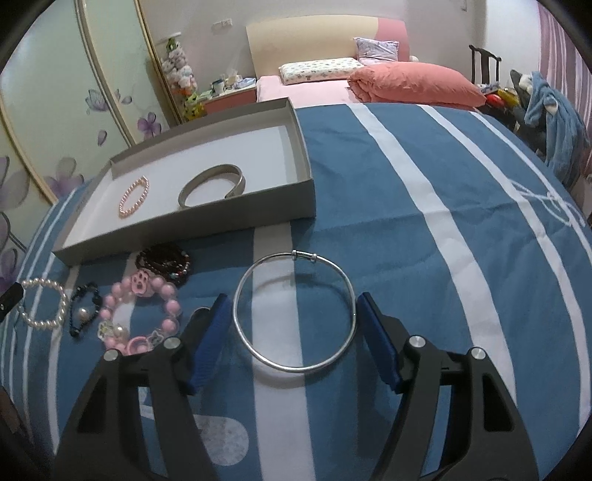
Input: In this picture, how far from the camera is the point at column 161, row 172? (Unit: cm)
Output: About 25.8 centimeters.
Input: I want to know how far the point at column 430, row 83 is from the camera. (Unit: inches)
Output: About 29.4 inches.
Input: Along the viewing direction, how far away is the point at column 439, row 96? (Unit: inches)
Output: About 30.3 inches.
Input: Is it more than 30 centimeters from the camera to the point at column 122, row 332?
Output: No.
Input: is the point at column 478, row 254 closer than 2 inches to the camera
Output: No.
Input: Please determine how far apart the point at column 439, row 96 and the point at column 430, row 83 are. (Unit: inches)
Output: About 3.1 inches.
